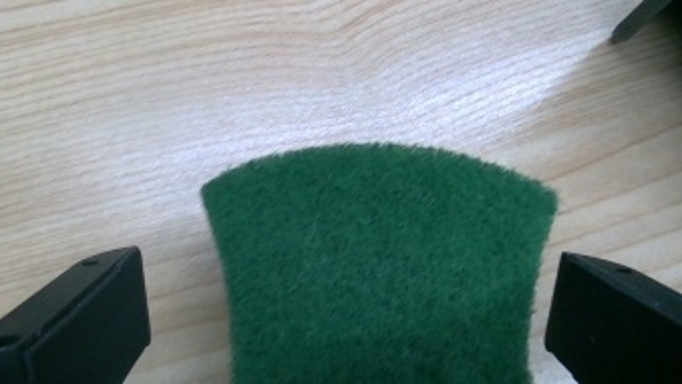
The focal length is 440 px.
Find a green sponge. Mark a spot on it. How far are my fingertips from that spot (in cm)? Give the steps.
Where the fingertips would meet: pixel (341, 270), depth ≈ 11.4 cm
Green sponge: pixel (379, 238), depth ≈ 8.9 cm
Ahead = object depth - fingertip depth = 8.9 - 11.4 = -2.5 cm
Right of the fingertips ≈ 0.6 cm
Down from the fingertips ≈ -0.8 cm
Total distance = √(ahead² + right² + down²) = √((-2.5)² + 0.6² + (-0.8)²) = 2.7 cm
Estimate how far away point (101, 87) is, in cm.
12.5
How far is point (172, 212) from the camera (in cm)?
12.0
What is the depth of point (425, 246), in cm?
8.8
